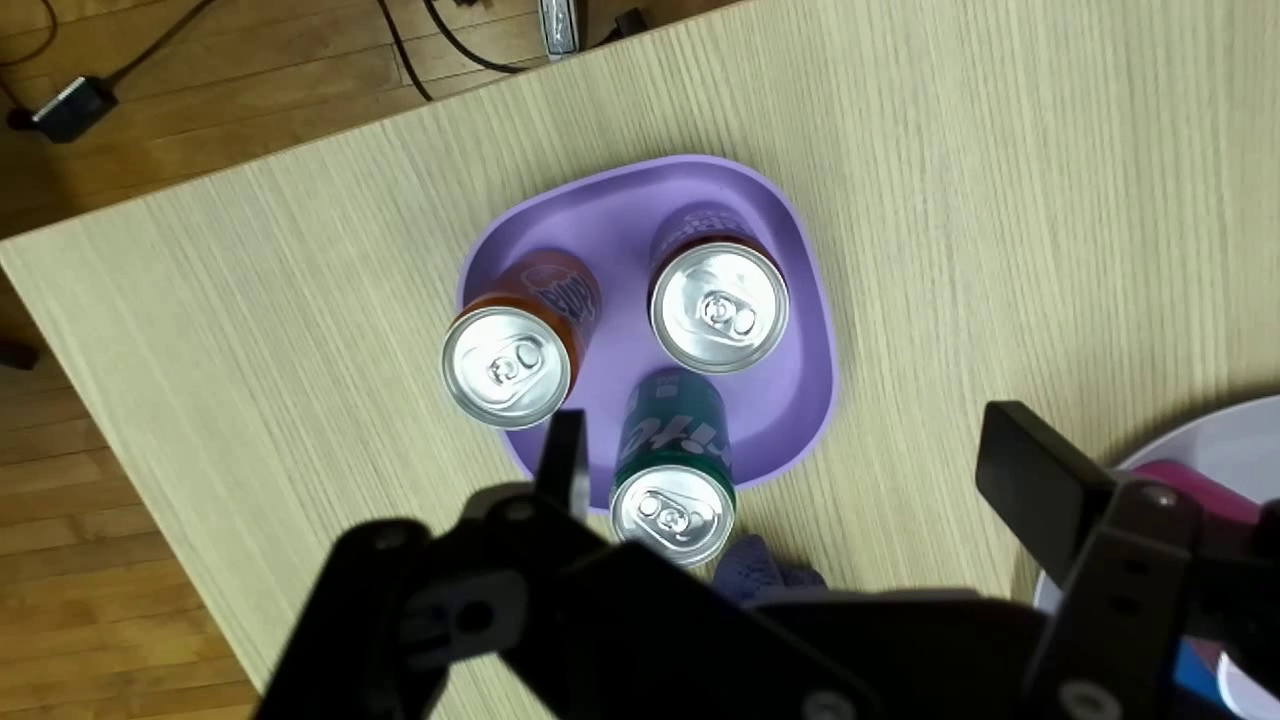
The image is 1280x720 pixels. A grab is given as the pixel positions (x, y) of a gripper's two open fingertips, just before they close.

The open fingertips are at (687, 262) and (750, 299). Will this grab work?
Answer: No

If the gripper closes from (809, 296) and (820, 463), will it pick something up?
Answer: No

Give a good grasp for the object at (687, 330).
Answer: [[629, 307], [804, 269]]

